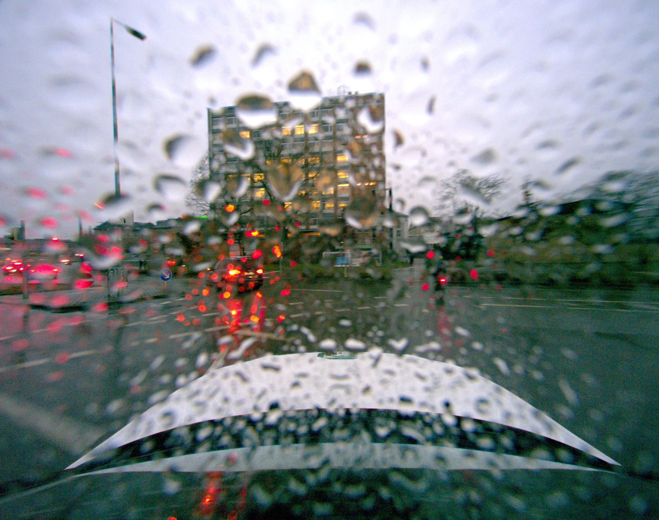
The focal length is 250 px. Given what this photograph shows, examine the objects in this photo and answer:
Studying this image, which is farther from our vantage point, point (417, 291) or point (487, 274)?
point (487, 274)

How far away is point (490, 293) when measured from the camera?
10.6m

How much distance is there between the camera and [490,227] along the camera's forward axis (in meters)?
37.8

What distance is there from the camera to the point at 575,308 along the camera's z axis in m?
7.40

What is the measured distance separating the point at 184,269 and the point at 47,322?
15.6 ft

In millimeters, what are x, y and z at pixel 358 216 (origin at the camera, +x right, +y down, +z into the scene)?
(5750, -9974, 59170)

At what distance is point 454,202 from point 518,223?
34.2 meters

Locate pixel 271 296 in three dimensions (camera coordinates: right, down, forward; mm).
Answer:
(-2769, 1657, 10849)

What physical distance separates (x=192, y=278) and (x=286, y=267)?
18602mm

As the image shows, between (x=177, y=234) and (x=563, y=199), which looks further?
(x=563, y=199)

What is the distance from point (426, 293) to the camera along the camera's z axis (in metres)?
9.74

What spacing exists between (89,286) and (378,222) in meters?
30.8

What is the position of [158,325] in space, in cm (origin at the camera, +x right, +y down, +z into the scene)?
(-813, 306, 1142)

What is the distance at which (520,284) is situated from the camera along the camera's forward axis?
589 inches

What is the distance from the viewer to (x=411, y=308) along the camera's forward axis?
767 centimetres

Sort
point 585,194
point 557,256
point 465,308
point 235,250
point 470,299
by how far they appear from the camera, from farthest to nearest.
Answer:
1. point 235,250
2. point 557,256
3. point 585,194
4. point 470,299
5. point 465,308

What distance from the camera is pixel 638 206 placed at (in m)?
17.6

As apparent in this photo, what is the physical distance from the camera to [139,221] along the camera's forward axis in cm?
1128

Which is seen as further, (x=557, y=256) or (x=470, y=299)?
(x=557, y=256)

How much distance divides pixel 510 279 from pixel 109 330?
20873 millimetres

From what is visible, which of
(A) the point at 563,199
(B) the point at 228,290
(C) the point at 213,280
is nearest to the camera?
(B) the point at 228,290

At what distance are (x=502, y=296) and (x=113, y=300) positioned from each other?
50.7 feet

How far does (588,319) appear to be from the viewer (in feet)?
19.9
